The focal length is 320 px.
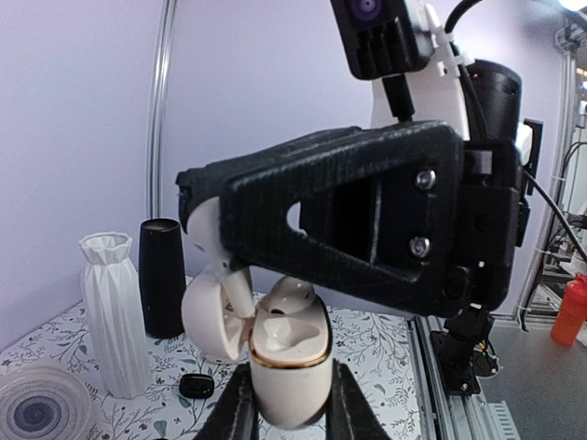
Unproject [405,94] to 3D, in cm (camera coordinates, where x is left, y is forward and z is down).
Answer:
(-4.9, 12.5, -5.4)

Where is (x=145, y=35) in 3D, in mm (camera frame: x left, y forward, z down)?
(374, 653, -466)

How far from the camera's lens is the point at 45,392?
32.2cm

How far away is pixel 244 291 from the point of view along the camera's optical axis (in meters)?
0.076

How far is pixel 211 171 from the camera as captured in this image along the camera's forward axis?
0.078 meters

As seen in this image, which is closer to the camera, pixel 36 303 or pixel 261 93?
pixel 36 303

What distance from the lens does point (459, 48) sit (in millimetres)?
114

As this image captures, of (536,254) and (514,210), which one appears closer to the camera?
(514,210)

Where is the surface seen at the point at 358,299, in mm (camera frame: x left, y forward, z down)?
(-161, 766, 199)

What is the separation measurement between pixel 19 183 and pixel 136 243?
0.408 metres

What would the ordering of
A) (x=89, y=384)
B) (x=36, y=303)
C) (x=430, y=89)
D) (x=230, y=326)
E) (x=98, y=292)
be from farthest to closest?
(x=36, y=303) > (x=89, y=384) > (x=98, y=292) > (x=430, y=89) > (x=230, y=326)

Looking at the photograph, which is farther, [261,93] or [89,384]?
[261,93]

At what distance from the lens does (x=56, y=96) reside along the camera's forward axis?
45.1 centimetres

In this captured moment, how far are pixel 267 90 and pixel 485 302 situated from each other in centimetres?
70.0

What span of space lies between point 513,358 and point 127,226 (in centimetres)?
96.6

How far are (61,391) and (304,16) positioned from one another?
87.3cm

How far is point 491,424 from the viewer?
0.364m

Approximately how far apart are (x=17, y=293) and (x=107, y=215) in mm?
291

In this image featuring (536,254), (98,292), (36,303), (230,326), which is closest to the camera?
(230,326)

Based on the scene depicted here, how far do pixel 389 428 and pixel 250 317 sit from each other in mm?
436

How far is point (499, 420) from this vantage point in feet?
1.208

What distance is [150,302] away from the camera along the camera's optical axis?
1.692 ft

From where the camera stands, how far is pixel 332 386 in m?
0.077
